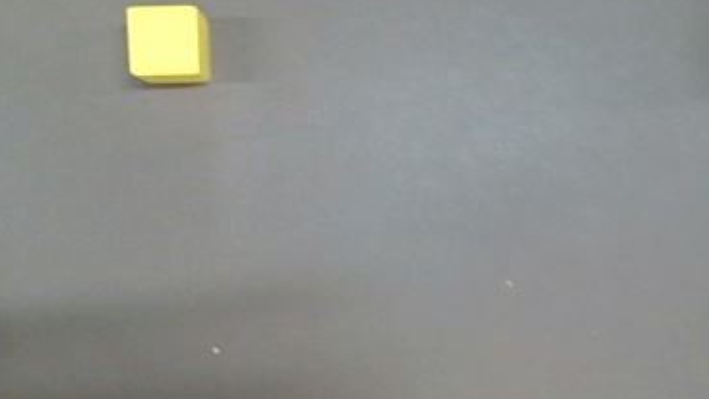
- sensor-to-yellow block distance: 21.0 inches
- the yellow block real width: 2.2 inches
